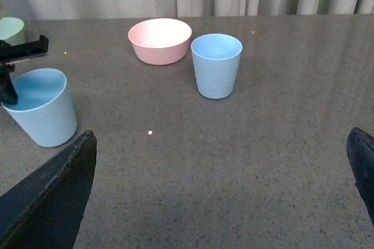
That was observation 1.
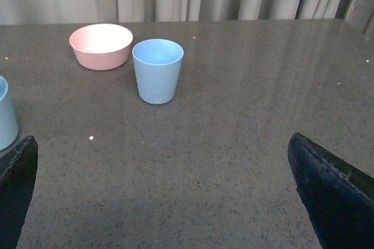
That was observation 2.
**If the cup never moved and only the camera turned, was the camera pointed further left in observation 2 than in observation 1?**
no

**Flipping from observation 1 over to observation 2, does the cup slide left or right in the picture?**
left

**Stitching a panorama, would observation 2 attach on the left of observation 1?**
no

